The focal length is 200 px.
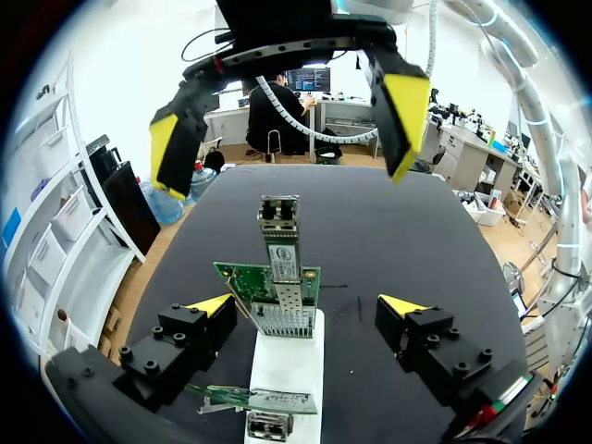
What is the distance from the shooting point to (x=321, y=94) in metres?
2.032

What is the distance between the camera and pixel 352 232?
33.7 centimetres

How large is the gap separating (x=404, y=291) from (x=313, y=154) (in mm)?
2068

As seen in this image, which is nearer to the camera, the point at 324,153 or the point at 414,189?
the point at 414,189

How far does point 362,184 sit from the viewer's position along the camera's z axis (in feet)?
1.494

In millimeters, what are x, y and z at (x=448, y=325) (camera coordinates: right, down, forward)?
(62, 43, 60)

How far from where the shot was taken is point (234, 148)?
277.4 cm

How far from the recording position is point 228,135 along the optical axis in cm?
271.2

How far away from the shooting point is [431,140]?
165.2 cm

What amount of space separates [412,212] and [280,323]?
353 millimetres

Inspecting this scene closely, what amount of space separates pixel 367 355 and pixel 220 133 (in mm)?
3324

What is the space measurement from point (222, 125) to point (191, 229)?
296.3 cm

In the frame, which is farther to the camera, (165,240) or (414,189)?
(165,240)

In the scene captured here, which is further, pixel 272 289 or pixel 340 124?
pixel 340 124

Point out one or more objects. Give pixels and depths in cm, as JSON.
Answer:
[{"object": "silver optical module", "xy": [280, 243], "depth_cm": 9.7}, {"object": "green board", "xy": [296, 283], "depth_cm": 11.7}]

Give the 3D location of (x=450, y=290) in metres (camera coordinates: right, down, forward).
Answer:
(0.231, 0.103, 0.235)

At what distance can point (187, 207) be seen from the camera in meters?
1.615

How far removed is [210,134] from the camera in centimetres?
263.9
